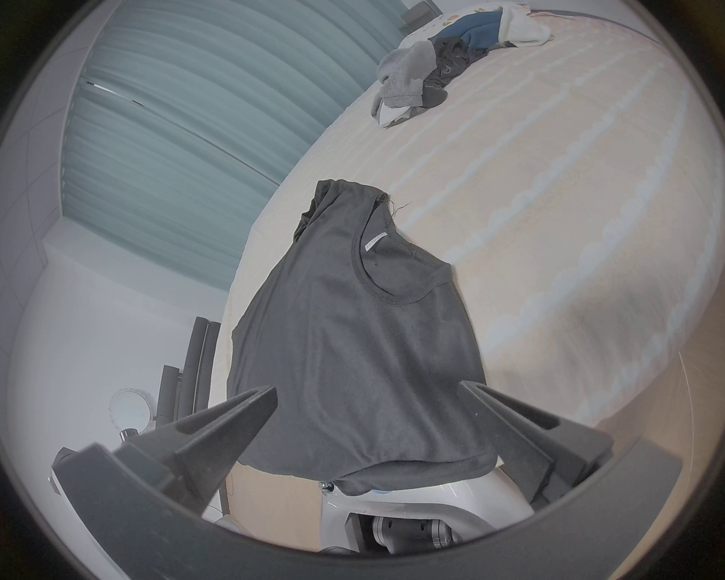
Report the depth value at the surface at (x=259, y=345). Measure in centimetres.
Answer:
About 38.2 centimetres from the camera.
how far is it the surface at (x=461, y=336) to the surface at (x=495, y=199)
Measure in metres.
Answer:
About 0.130 metres, straight-line.
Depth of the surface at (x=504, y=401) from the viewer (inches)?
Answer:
I'd estimate 2.4 inches.
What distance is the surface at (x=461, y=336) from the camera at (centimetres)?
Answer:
Roughly 13.4 centimetres from the viewpoint.
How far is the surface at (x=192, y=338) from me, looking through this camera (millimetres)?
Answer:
Depth: 1689 millimetres.
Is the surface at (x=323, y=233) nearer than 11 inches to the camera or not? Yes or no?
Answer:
no
